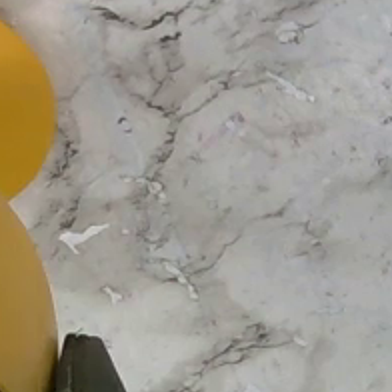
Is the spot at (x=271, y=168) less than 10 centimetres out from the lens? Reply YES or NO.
NO
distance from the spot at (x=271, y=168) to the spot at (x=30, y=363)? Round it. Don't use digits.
eighteen centimetres
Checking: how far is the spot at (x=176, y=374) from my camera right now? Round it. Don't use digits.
thirty centimetres
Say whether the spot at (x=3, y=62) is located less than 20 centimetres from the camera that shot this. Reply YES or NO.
NO
